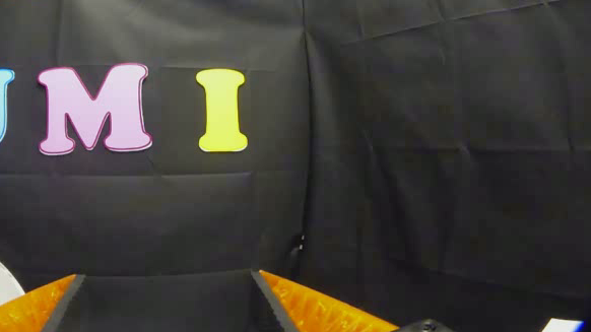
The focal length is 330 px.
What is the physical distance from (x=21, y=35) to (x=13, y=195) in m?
0.602

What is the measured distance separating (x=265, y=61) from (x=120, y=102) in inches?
20.12

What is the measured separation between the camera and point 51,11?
0.691 meters

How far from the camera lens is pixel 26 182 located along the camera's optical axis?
0.739m

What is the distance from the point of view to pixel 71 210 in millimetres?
823

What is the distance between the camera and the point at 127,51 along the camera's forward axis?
2.754 ft

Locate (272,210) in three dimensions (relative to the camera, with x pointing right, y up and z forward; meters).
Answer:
(-0.075, -0.179, 1.153)

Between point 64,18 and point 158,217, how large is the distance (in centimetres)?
80.4

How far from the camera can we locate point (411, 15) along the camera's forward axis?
2.665ft

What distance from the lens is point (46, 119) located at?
2.445 feet

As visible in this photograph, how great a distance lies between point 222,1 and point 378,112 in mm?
664

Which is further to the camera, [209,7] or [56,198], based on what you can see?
[209,7]

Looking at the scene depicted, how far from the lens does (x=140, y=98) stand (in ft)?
2.897

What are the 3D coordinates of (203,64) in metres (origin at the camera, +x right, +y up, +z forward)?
(-0.279, 0.370, 0.964)

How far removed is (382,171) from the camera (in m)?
1.000

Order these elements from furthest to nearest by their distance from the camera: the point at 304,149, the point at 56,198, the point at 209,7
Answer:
the point at 304,149 > the point at 209,7 > the point at 56,198

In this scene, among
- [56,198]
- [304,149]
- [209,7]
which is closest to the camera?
[56,198]

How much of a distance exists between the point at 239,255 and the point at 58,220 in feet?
2.071

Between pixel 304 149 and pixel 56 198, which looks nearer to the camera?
pixel 56 198

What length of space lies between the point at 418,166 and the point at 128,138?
2.845 ft

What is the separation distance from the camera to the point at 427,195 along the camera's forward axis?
34.99 inches

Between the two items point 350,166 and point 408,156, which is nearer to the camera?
point 408,156

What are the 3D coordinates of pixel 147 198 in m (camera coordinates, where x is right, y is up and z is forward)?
(-0.449, -0.123, 0.937)
